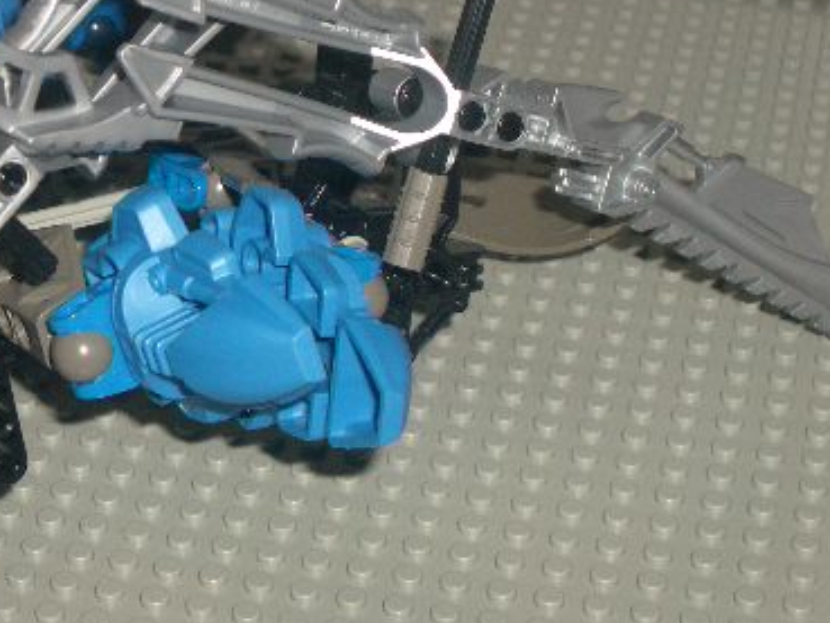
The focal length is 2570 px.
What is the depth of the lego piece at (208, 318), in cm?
44.1
